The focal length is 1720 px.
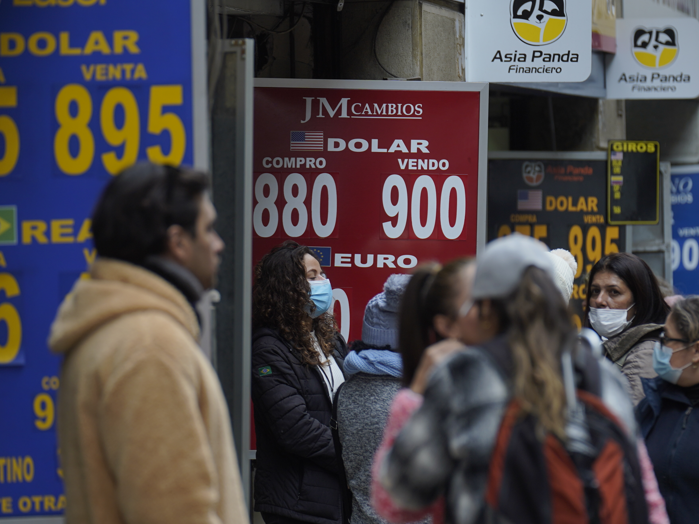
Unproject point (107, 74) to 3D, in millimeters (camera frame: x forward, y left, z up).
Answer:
(5508, 776, 601)

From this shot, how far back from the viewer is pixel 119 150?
5523mm

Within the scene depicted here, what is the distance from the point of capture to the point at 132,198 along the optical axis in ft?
12.6

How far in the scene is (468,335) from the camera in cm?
404

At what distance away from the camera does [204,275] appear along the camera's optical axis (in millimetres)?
4088

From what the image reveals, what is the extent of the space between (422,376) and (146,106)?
1.66 m

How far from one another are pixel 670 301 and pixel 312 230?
2.09 meters

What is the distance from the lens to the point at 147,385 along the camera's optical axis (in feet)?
11.9

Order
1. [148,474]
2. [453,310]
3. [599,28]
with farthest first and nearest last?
[599,28] → [453,310] → [148,474]

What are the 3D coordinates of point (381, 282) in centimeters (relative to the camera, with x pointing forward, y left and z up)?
(992, -19, -12)

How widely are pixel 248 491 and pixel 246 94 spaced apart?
162 cm

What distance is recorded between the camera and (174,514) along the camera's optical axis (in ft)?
11.7

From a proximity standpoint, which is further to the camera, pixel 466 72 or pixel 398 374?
pixel 466 72

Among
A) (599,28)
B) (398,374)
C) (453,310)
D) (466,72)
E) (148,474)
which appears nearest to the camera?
(148,474)

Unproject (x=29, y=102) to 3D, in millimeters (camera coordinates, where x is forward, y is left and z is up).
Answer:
(5498, 1023, 511)

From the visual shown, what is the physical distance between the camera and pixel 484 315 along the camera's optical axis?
12.7 ft

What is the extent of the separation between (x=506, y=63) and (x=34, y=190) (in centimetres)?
621

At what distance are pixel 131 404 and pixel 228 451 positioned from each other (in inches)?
18.5

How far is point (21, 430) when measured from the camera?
18.1ft

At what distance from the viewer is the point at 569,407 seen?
365 cm

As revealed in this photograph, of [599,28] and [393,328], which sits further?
[599,28]

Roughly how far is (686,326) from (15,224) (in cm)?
296

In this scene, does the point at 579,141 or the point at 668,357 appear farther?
the point at 579,141
